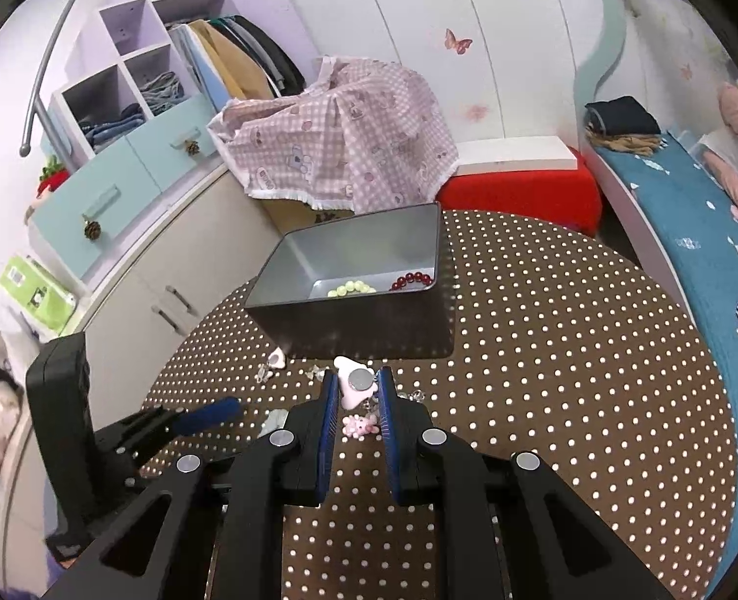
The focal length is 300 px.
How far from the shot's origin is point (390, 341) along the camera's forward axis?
0.666 feet

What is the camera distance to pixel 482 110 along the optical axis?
3.743 feet

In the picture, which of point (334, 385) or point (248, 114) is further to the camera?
point (248, 114)

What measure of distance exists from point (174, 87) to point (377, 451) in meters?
1.28

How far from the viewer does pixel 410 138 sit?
0.91m

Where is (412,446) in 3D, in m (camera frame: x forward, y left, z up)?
(0.077, -0.013, -0.041)

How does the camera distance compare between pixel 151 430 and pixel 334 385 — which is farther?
pixel 151 430

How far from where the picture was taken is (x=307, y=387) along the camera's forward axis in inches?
8.99

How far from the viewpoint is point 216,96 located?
0.81 metres

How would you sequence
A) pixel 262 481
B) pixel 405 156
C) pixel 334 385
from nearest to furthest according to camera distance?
pixel 262 481 < pixel 334 385 < pixel 405 156

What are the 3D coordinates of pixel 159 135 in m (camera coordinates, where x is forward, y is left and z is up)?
(0.687, 0.656, 0.533)

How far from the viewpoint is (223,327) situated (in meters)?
0.33

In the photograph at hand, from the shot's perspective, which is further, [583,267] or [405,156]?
[405,156]

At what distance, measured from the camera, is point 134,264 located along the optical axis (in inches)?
23.52

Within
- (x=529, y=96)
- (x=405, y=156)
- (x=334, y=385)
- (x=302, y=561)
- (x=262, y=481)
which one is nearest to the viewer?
(x=262, y=481)

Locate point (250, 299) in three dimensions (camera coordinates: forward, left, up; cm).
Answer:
(22.1, 9.1, 0.1)

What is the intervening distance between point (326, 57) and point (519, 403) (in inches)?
56.67

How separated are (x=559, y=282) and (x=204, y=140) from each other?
43.79 inches

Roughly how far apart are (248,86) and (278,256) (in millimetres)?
1059

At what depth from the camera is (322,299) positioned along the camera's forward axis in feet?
0.60

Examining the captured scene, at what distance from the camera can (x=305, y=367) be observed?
0.24 metres

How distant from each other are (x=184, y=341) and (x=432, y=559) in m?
0.36

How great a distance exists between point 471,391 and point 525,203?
1.15m
